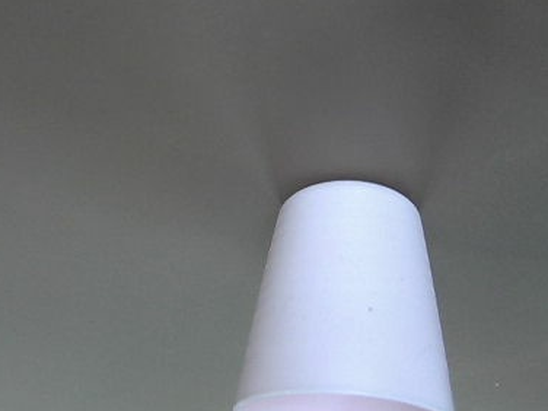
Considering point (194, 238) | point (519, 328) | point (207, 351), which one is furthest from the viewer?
point (207, 351)

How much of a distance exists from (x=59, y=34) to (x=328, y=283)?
12.2 centimetres

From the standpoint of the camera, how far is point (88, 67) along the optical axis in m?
0.229

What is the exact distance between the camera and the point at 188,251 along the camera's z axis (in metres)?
0.342

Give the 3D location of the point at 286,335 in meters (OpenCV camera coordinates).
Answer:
(0.004, 0.043, 0.227)

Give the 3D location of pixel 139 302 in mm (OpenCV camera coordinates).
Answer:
(-81, 58, 409)

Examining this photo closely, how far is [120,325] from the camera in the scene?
1.468ft

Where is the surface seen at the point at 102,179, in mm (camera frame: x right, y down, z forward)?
(-74, -11, 291)

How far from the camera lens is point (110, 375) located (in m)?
0.548

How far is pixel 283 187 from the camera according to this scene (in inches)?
11.16

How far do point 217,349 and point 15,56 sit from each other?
0.948 feet

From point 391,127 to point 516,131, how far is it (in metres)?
0.043

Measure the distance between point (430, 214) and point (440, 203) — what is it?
0.034 feet

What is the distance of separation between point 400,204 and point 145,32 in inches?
4.75

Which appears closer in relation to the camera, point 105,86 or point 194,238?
point 105,86

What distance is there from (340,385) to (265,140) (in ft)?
0.313

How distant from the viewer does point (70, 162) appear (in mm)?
281

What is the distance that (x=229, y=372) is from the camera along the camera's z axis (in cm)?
51.3

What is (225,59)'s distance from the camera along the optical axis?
218 millimetres

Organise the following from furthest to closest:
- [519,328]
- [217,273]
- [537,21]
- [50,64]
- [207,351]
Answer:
[207,351], [519,328], [217,273], [50,64], [537,21]

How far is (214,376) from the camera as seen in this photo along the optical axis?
52.4cm

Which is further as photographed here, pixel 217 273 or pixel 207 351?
pixel 207 351

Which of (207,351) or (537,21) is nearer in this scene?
(537,21)
